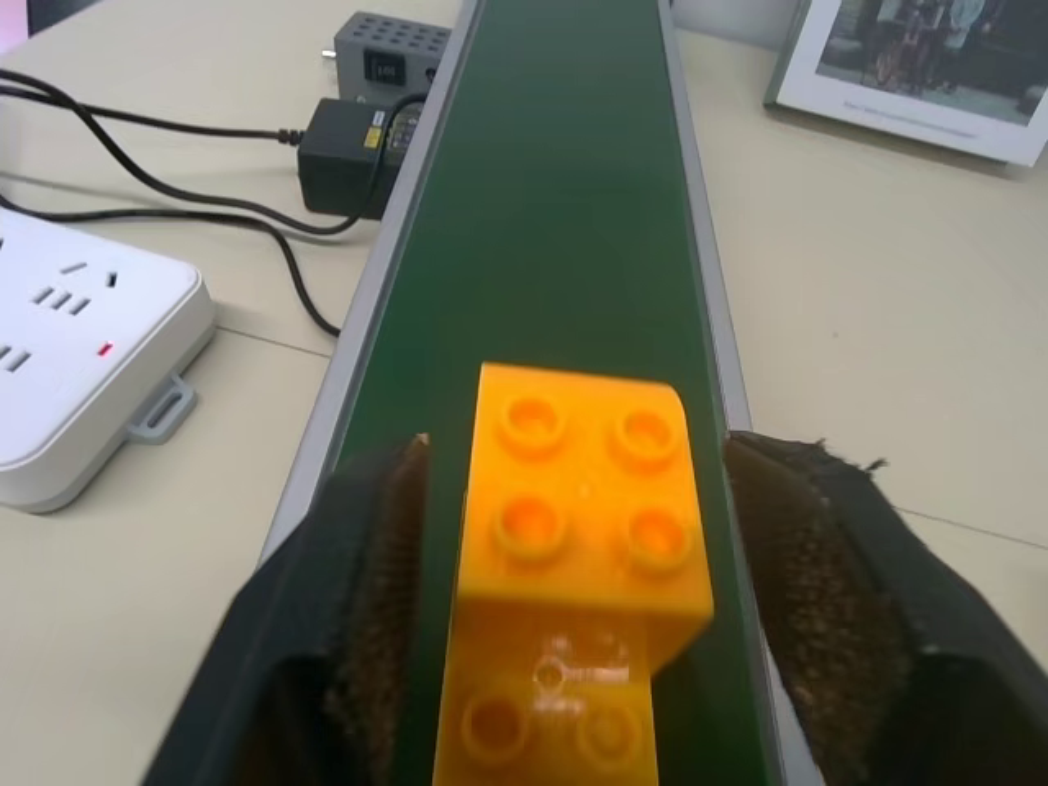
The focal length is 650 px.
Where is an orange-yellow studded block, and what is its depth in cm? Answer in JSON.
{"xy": [582, 524], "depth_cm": 9.1}
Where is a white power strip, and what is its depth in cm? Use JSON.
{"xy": [66, 377], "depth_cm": 18.2}
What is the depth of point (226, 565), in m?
0.182
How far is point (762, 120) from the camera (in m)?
0.413
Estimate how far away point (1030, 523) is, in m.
0.228
